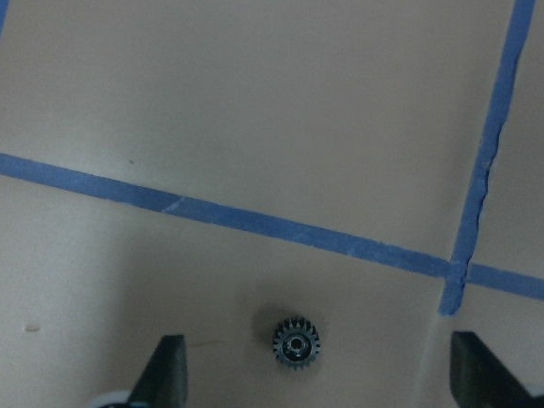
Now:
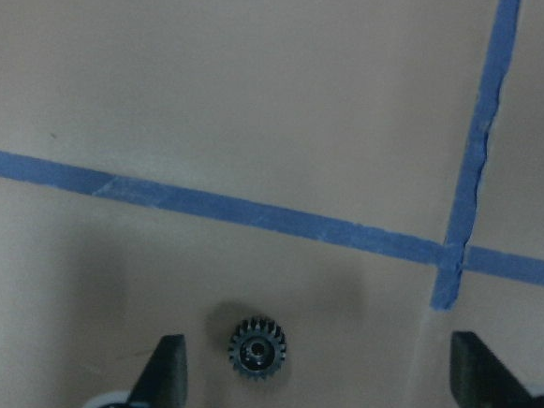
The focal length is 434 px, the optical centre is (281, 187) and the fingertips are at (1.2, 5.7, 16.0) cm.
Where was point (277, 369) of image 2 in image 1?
[313, 360]
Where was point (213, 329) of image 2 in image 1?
[258, 326]
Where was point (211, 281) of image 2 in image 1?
[258, 287]
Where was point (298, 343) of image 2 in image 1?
[328, 340]
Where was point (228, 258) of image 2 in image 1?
[273, 268]
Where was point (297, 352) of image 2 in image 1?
[327, 347]
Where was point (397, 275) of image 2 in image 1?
[412, 286]
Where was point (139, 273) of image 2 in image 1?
[197, 278]
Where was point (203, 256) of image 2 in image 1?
[252, 266]
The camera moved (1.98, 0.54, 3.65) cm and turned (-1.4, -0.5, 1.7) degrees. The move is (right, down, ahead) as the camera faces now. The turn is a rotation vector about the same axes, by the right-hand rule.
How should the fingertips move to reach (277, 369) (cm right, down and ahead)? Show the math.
Same point in image 1: (313, 360)
Lens distortion: small
With the camera's turn undone = (313, 360) rotated by (1.4, 0.5, -1.7) degrees = (321, 347)
Parallax in x = 321 - 277 = 44 px
Pixels from centre = 321 - 281 = 40 px
Depth = (focal length * move right - pixels from centre * move ahead) / parallax = (434 * 1.98 - 40 * 3.65) / 44 = (859.32 - 146) / 44 = 713.32 / 44 = 16.2 cm
Right of the camera = (x - centre x) * depth / focal length = (277 - 281) * 16.2 / 434 = -0.1 cm
Down from the camera = (y - centre y) * depth / focal length = (369 - 187) * 16.2 / 434 = 6.8 cm
Offset = (right, down, depth) - fingertips = (-0.1, 6.8, 16.2) - (1.2, 5.7, 16.0) = (-1.3, 1.1, 0.2) cm
Between the fingers? maybe
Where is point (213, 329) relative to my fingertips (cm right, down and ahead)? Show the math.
Same point in image 1: (258, 326)
Lens distortion: small
With the camera's turn undone = (258, 326) rotated by (1.4, 0.5, -1.7) degrees = (266, 315)
Parallax in x = 266 - 213 = 53 px
Pixels from centre = 266 - 281 = -15 px
Depth = (focal length * move right - pixels from centre * move ahead) / parallax = (434 * 1.98 - (-15) * 3.65) / 53 = (859.32 - (-54.75)) / 53 = 914.07 / 53 = 17.2 cm
Right of the camera = (x - centre x) * depth / focal length = (213 - 281) * 17.2 / 434 = -2.7 cm
Down from the camera = (y - centre y) * depth / focal length = (329 - 187) * 17.2 / 434 = 5.6 cm
Offset = (right, down, depth) - fingertips = (-2.7, 5.6, 17.2) - (1.2, 5.7, 16.0) = (-3.9, -0.1, 1.2) cm
Between the fingers? maybe
